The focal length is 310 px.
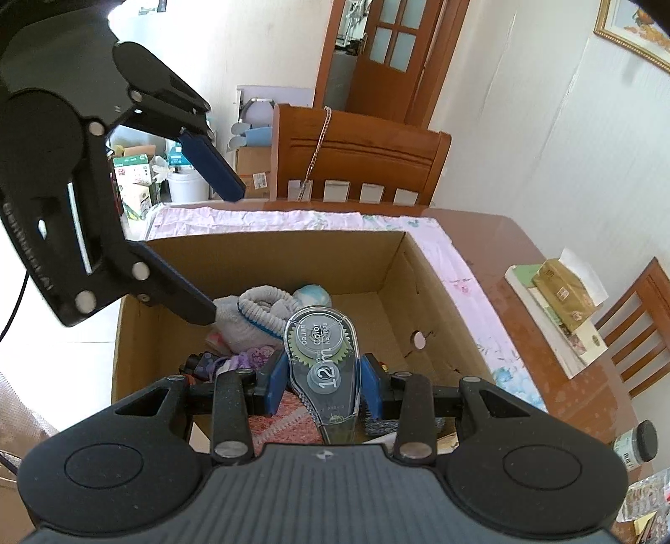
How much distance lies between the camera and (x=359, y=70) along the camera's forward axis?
6.735 ft

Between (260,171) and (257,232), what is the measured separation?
1504 millimetres

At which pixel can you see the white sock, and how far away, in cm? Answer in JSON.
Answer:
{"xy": [251, 314], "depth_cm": 27.2}

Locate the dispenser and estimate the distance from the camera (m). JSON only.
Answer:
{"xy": [324, 360], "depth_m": 0.148}

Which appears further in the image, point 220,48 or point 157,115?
point 220,48

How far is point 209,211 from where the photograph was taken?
1.514ft

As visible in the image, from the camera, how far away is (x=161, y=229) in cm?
41.9

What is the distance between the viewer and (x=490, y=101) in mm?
1337

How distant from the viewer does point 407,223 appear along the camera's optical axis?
21.42 inches

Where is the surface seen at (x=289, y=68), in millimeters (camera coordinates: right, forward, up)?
(-189, 1374, 1185)

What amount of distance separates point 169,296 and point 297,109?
0.528 m

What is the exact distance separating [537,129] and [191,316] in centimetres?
164.5

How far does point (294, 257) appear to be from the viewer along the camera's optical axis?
0.326m

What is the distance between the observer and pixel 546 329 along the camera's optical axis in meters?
0.427

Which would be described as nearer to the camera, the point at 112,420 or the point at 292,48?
the point at 112,420

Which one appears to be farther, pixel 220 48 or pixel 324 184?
pixel 220 48

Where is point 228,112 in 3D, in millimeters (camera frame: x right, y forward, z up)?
(-527, 1462, 959)

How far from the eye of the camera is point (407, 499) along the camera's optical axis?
4.2 centimetres

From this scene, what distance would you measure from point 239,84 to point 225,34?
31.3 cm

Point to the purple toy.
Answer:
(251, 358)
